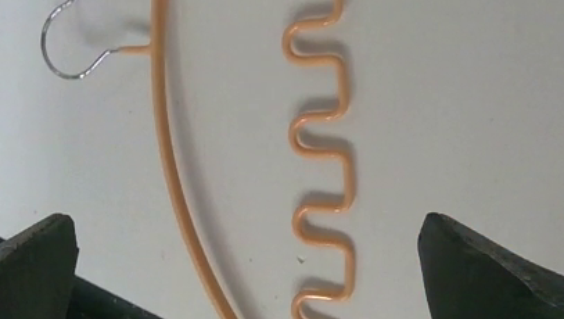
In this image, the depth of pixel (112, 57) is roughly 376 mm.
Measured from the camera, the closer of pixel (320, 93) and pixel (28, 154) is pixel (320, 93).
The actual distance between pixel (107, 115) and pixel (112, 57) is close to 38 mm.
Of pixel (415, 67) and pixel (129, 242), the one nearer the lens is pixel (415, 67).
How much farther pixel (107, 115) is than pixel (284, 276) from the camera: 53 mm.
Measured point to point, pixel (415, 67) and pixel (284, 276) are 131 mm apart.
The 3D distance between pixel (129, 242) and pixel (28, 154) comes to 110 mm.
